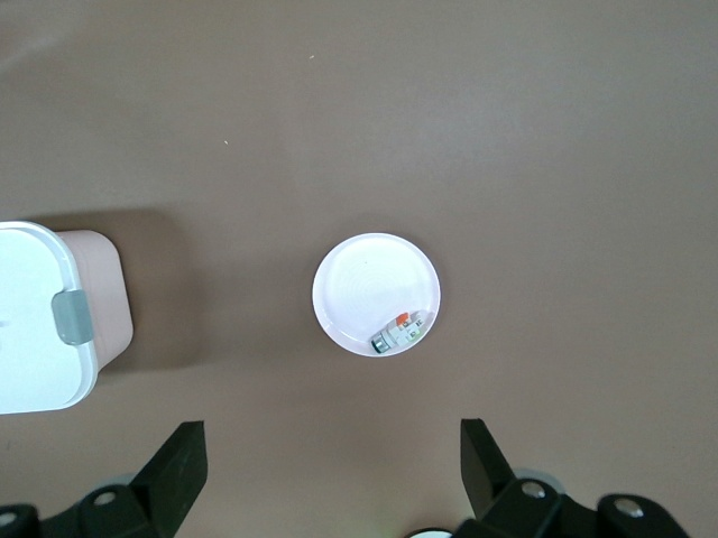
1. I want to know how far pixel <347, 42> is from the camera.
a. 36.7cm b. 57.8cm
b.
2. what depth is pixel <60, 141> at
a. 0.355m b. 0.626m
b.
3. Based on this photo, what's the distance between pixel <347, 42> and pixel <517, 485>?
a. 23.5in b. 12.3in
a.
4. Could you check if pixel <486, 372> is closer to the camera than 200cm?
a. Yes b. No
a.
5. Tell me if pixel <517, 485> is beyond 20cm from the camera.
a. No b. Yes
a.
